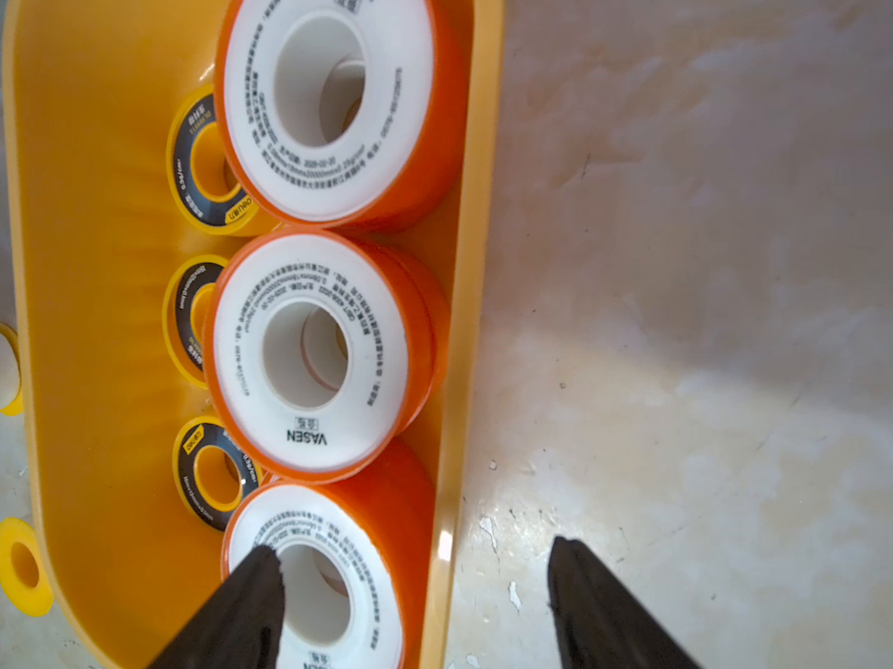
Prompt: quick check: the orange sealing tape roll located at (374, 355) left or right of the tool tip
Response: left

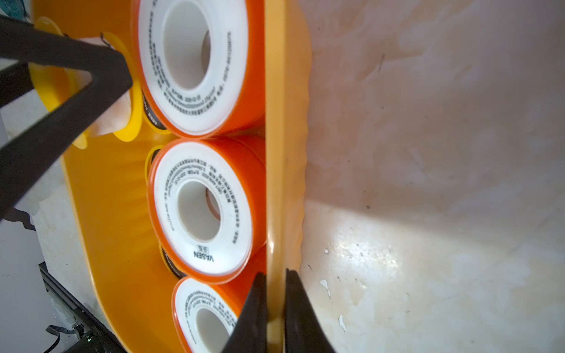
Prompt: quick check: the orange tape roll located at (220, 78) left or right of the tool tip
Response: left

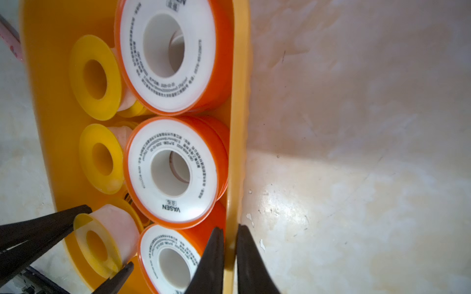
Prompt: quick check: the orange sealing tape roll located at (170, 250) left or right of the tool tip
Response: left

